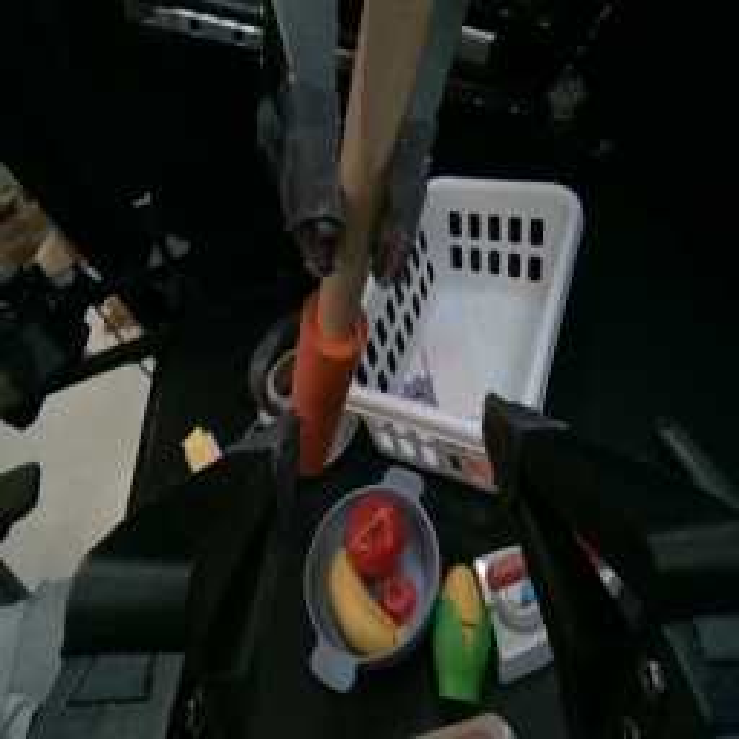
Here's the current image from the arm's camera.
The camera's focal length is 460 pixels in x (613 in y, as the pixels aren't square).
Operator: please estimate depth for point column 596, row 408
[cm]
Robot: I'd estimate 47.8 cm.
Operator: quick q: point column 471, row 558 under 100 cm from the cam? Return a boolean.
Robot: True
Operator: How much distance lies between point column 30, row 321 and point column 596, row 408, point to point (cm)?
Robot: About 80.5 cm, straight-line.
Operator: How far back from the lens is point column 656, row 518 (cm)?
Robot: It's 7.7 cm away.
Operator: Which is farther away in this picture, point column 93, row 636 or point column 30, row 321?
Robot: Point column 30, row 321 is the farther one.
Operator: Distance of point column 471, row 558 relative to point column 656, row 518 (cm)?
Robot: Around 37.2 cm, point to point.
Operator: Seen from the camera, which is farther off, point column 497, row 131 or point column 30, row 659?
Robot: It's point column 497, row 131.
